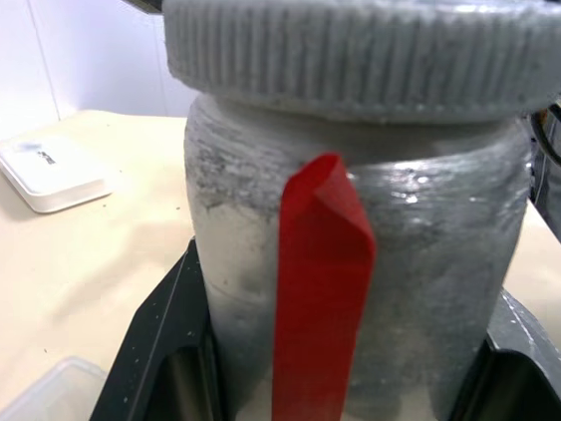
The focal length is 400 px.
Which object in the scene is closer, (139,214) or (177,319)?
(177,319)

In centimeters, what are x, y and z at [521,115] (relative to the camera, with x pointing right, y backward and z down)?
(3.5, -5.6, -1.4)

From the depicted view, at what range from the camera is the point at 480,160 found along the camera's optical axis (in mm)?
56

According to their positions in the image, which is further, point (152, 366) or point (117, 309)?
point (117, 309)

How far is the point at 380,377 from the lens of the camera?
0.057 metres

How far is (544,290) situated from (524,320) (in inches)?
12.49

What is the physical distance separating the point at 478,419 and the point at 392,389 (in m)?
0.019

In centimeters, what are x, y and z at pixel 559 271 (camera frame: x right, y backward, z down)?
(25.0, -34.2, 5.5)

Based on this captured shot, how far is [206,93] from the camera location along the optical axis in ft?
0.195

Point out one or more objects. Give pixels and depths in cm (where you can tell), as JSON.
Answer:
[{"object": "red tape strip", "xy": [322, 293]}, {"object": "white flat case", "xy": [53, 172], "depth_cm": 43.2}, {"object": "clear box", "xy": [33, 409]}, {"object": "lid", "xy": [373, 48]}]

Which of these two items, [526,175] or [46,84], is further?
[46,84]

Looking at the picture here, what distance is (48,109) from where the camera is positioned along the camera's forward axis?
0.688 metres

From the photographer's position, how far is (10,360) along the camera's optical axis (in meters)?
0.248

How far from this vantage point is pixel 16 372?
0.785ft

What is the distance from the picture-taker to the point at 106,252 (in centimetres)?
34.9

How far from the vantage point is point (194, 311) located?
0.064 meters

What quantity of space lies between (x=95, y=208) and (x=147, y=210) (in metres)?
0.058

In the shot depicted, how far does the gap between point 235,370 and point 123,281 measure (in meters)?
0.279
